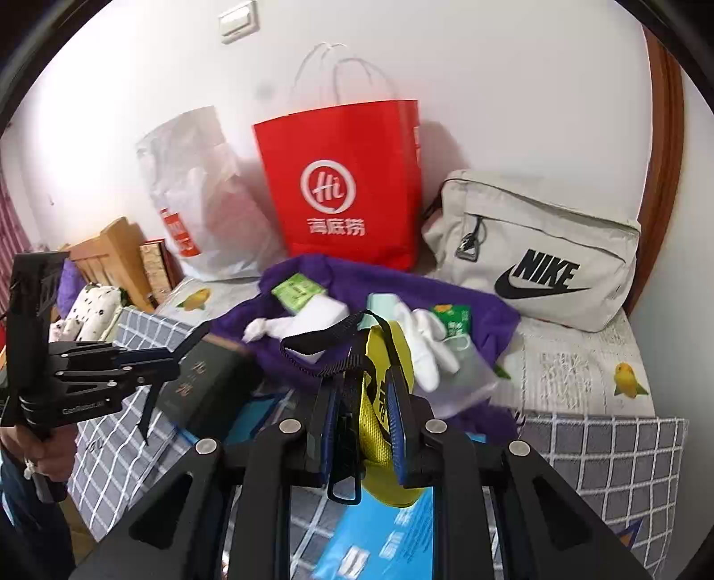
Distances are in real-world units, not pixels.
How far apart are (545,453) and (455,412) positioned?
0.372 ft

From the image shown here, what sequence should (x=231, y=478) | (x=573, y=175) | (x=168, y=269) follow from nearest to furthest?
(x=231, y=478) → (x=573, y=175) → (x=168, y=269)

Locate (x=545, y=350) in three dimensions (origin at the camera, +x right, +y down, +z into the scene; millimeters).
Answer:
(242, 62, 304)

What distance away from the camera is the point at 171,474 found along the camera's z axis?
0.049 metres

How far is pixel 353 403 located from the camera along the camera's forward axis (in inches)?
3.97

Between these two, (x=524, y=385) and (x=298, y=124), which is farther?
(x=298, y=124)

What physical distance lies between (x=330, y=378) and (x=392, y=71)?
46.6cm

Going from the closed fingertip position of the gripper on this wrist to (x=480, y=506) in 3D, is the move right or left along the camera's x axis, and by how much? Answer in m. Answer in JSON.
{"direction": "right", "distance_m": 0.025}

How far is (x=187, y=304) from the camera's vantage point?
46.0 centimetres

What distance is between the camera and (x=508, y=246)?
0.317 meters

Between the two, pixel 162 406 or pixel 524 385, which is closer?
pixel 162 406

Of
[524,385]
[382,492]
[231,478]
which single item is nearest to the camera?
[231,478]

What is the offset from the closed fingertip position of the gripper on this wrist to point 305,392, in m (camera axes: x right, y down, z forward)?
(-0.065, 0.063, 0.162)

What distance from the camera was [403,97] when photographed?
0.354 meters

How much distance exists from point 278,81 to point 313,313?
43.5 centimetres

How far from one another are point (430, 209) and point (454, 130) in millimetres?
149

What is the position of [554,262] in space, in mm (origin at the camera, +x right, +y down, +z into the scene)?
(250, -54, 293)

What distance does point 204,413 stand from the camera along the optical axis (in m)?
0.233

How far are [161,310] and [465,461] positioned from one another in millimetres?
598

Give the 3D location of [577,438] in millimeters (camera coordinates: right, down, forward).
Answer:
(227, 143, 198)

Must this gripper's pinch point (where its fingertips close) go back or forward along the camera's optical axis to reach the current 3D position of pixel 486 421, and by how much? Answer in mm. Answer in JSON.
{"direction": "forward", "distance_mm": 91}

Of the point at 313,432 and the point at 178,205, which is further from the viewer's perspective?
the point at 178,205

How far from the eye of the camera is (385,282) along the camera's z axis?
1.348ft

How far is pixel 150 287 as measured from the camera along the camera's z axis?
0.806 meters

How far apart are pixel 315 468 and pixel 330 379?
0.045 m

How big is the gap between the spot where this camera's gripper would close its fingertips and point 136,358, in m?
0.191

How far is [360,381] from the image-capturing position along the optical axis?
0.353ft
